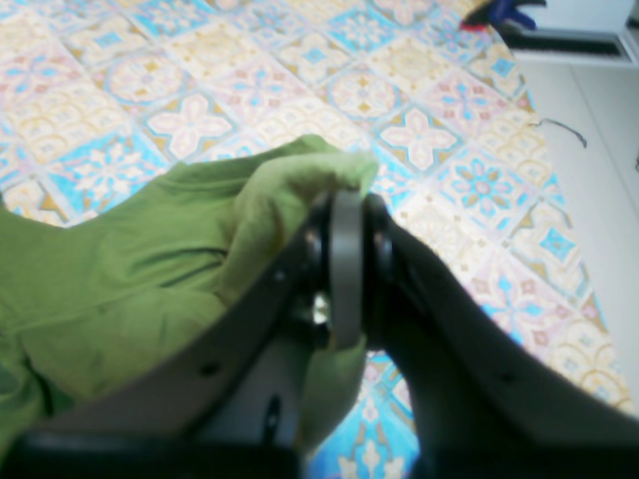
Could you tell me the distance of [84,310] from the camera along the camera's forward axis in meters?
0.287

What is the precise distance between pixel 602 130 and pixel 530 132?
96 millimetres

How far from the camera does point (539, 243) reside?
326mm

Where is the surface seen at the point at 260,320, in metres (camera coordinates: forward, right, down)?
(0.072, -0.011, 0.016)

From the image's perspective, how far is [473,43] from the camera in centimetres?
47.0

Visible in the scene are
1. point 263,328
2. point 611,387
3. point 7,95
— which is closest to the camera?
point 263,328

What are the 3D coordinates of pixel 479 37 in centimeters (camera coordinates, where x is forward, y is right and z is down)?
(47.8, 21.7, -27.4)

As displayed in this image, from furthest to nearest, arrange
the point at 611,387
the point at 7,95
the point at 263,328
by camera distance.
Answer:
the point at 7,95
the point at 611,387
the point at 263,328

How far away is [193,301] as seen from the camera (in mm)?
289

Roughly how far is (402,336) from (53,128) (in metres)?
0.427

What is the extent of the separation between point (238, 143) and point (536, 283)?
12.28 inches

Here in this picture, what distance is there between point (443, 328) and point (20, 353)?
308 millimetres

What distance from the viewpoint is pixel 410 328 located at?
0.081 meters

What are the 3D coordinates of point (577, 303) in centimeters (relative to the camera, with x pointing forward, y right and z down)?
(29.8, 22.4, 5.6)

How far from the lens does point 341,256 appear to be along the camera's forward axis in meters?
0.095

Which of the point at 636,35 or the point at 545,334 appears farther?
the point at 636,35

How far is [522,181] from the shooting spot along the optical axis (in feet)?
1.188

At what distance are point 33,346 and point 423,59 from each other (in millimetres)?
476

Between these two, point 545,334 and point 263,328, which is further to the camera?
point 545,334

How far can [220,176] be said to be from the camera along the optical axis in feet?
1.155

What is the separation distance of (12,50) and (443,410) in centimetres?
57.0

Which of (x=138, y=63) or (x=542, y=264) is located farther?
(x=138, y=63)

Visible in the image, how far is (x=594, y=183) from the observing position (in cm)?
36.3
